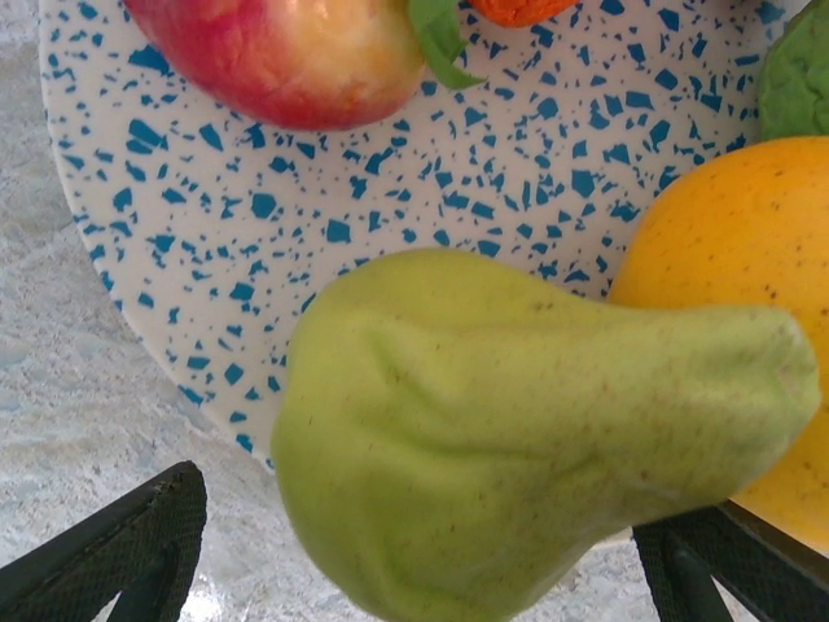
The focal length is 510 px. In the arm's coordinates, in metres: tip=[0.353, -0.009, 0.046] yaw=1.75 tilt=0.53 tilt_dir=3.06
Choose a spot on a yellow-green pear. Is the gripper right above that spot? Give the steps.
Yellow-green pear: at (518, 428)
Spot straight below the gripper: (420, 488)
Offset right in the picture ≈ 0.007 m
Offset up in the picture ≈ 0.017 m
Picture right, in the arm's axes = (cos(yaw), sin(yaw)) = (cos(1.75), sin(1.75)) = (-0.178, 0.984)
Picture up, in the arm's axes = (-sin(yaw), cos(yaw)) = (-0.984, -0.178)
Move = offset right × picture right + offset up × picture up = 0.007 × (-0.178, 0.984) + 0.017 × (-0.984, -0.178) = (-0.018, 0.004) m
New position = tip + move = (0.353, -0.009) + (-0.018, 0.004) = (0.335, -0.005) m
Length of the move = √((-0.018)² + 0.004²) = 0.018 m
Lined up (within 0.02 m)? 0.018 < 0.02, so yes
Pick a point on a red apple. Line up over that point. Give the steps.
Red apple: at (279, 52)
Spot straight below the gripper: (420, 488)
Offset right in the picture ≈ -0.025 m
Offset up in the picture ≈ 0.078 m
Picture right, in the arm's axes = (cos(yaw), sin(yaw)) = (cos(1.75), sin(1.75)) = (-0.178, 0.984)
Picture up, in the arm's axes = (-sin(yaw), cos(yaw)) = (-0.984, -0.178)
Move = offset right × picture right + offset up × picture up = -0.025 × (-0.178, 0.984) + 0.078 × (-0.984, -0.178) = (-0.072, -0.038) m
New position = tip + move = (0.353, -0.009) + (-0.072, -0.038) = (0.281, -0.047) m
Length of the move = √((-0.072)² + (-0.038)²) = 0.081 m
Lined up before the move (within 0.02 m)? 0.081 ≥ 0.02, so no
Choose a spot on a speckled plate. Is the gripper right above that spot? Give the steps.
Speckled plate: at (455, 180)
Spot straight below the gripper: (420, 488)
Offset right in the picture ≈ 0.016 m
Offset up in the picture ≈ 0.069 m
Picture right, in the arm's axes = (cos(yaw), sin(yaw)) = (cos(1.75), sin(1.75)) = (-0.178, 0.984)
Picture up, in the arm's axes = (-sin(yaw), cos(yaw)) = (-0.984, -0.178)
Move = offset right × picture right + offset up × picture up = 0.016 × (-0.178, 0.984) + 0.069 × (-0.984, -0.178) = (-0.071, 0.003) m
New position = tip + move = (0.353, -0.009) + (-0.071, 0.003) = (0.282, -0.006) m
Length of the move = √((-0.071)² + 0.003²) = 0.071 m
Lined up (within 0.02 m)? 0.071 ≥ 0.02, so no
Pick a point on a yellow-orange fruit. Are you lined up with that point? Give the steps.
Yellow-orange fruit: at (738, 259)
Spot straight below the gripper: (420, 488)
Offset right in the picture ≈ 0.050 m
Offset up in the picture ≈ 0.040 m
Picture right, in the arm's axes = (cos(yaw), sin(yaw)) = (cos(1.75), sin(1.75)) = (-0.178, 0.984)
Picture up, in the arm's axes = (-sin(yaw), cos(yaw)) = (-0.984, -0.178)
Move = offset right × picture right + offset up × picture up = 0.050 × (-0.178, 0.984) + 0.040 × (-0.984, -0.178) = (-0.048, 0.042) m
New position = tip + move = (0.353, -0.009) + (-0.048, 0.042) = (0.305, 0.033) m
Length of the move = √((-0.048)² + 0.042²) = 0.064 m
Lined up (within 0.02 m)? 0.064 ≥ 0.02, so no
